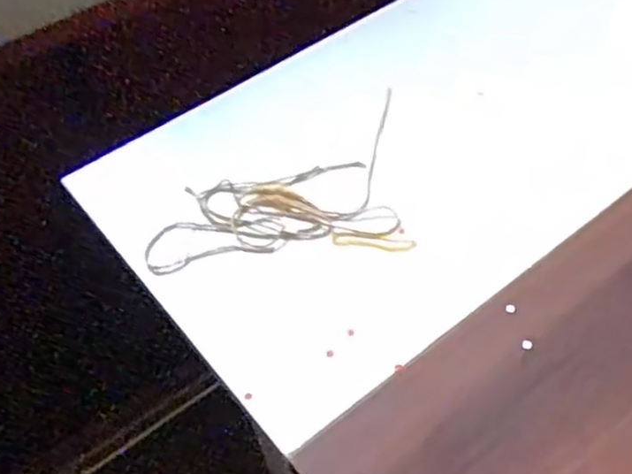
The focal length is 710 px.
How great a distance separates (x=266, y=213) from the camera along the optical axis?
506 millimetres

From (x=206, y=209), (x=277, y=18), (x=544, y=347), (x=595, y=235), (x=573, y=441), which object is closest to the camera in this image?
(x=573, y=441)

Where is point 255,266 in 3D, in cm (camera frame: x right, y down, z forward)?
(-4.0, 2.0, 47.6)

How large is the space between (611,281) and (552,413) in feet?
0.340

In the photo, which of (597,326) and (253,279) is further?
(253,279)

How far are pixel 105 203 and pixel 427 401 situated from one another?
0.911ft

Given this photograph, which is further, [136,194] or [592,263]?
[136,194]

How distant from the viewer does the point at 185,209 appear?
1.696 feet

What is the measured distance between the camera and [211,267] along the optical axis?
18.81 inches

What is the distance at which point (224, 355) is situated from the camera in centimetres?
42.9

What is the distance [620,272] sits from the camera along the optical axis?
443mm

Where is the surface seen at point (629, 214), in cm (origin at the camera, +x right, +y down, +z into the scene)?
(21.2, -1.5, 46.9)

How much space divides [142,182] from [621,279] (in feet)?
1.124

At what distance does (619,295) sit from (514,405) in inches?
4.11

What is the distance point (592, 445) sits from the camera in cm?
37.2

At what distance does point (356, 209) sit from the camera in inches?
19.57

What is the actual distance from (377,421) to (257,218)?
0.178 metres

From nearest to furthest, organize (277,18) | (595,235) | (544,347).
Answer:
(544,347), (595,235), (277,18)

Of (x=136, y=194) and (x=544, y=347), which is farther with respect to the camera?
(x=136, y=194)

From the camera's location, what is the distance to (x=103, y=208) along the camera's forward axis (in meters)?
0.524

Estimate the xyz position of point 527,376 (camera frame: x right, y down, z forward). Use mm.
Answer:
(123, 81, 402)

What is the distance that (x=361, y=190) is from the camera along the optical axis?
50.6 cm
